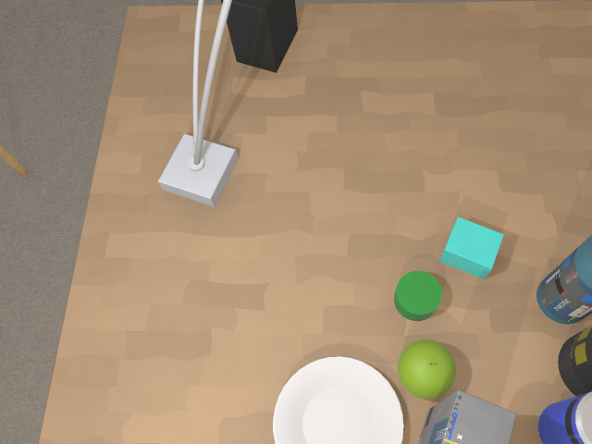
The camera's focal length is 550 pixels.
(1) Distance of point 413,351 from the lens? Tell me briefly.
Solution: Point 413,351 has a depth from the camera of 63 cm.
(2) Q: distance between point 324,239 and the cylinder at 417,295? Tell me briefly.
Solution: Point 324,239 and the cylinder at 417,295 sit about 15 cm from each other.
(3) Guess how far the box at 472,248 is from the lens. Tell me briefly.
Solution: The camera is separated from the box at 472,248 by 69 cm.
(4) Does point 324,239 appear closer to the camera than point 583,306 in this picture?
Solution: No
